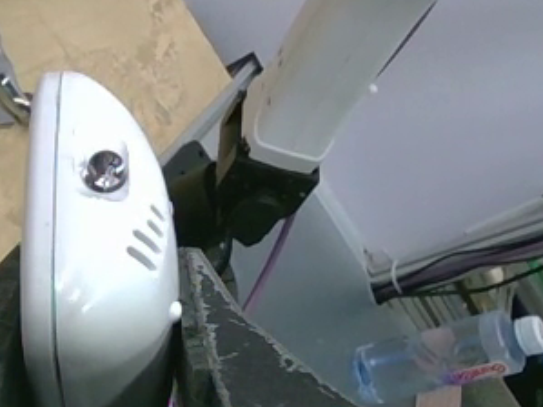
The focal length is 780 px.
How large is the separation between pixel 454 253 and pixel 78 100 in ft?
2.70

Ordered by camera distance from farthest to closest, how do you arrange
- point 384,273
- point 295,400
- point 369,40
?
point 384,273, point 369,40, point 295,400

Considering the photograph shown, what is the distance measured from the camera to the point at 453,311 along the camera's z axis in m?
0.99

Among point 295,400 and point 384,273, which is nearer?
point 295,400

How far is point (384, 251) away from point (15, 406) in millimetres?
868

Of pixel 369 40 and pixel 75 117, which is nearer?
pixel 75 117

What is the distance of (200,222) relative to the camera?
589 millimetres

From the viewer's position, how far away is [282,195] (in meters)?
0.55

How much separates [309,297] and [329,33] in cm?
40.4

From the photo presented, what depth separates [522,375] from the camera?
1.60 metres

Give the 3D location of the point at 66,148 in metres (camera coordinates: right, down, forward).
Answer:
(-0.026, -0.007, 0.095)

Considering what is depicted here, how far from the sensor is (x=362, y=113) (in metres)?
0.88

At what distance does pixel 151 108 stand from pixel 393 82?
0.956 feet

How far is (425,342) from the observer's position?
79.1 centimetres

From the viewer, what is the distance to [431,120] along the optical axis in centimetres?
86.1

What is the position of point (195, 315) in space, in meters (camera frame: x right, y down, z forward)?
(-0.011, 0.015, 0.106)

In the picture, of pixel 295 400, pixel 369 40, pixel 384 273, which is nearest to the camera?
pixel 295 400

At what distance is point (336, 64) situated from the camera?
45.7cm

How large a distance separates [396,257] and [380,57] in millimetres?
522

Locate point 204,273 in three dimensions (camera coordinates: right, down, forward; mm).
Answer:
(-11, 11, 125)

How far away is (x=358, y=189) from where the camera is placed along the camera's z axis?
917mm
